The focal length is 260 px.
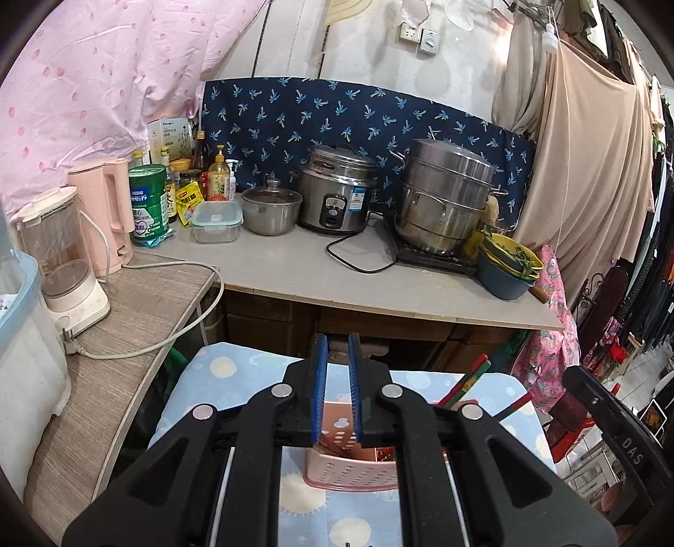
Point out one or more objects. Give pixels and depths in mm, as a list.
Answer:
- steamer pot (446, 197): 638 mm
- small worktop (236, 370): 388 mm
- rice cooker (337, 194): 732 mm
- long kitchen worktop (379, 277): 659 mm

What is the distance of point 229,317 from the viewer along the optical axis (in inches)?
28.32

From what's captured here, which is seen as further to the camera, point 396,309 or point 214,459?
point 396,309

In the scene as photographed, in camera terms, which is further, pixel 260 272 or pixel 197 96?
pixel 197 96

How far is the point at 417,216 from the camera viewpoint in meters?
0.71

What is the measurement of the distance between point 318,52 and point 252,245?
85.5 cm

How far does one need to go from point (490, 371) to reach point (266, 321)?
0.93 metres

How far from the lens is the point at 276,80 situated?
764 mm

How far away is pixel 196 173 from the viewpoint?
71.3cm

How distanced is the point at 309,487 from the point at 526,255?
30.10 inches

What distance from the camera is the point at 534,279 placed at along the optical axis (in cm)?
62.5

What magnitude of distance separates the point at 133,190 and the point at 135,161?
21.2 cm

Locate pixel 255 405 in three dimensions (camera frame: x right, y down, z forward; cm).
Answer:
(-2.5, 4.0, 6.7)

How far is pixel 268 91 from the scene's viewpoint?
78.9cm

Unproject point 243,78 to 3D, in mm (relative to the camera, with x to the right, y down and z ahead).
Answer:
(-371, -759, 753)

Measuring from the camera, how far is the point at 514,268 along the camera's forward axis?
61.3 centimetres

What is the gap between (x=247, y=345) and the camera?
78.8cm

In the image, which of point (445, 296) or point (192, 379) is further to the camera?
point (445, 296)
